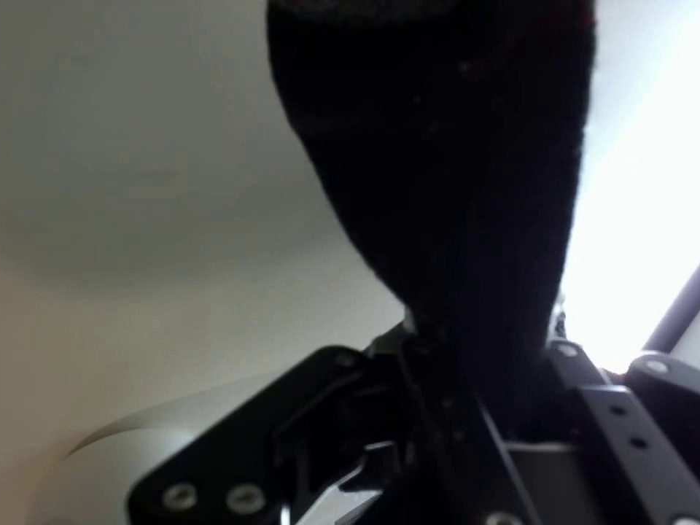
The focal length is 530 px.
Between the point at <588, 444> and the point at <144, 190>, the more distant from the lens is the point at <144, 190>.
Seen from the camera, the point at <271, 405> lies at a depth of 10.4 centimetres.
As far as I can tell, the point at <13, 335> is 19.4 centimetres from the camera.
Weighing the point at <30, 93> against the point at <22, 387> for camera distance, the nearer is the point at <30, 93>.
Taking depth into account, the point at <588, 444> and the point at <22, 387> are 20.0 centimetres apart.
The point at <591, 362> sits 12.1 centimetres from the camera.
The vector from the point at <271, 405> to the point at <30, 93> has a length of 12.1 centimetres.
Straight-line distance, the point at <591, 362> to the point at <13, 335>: 18.8 centimetres.
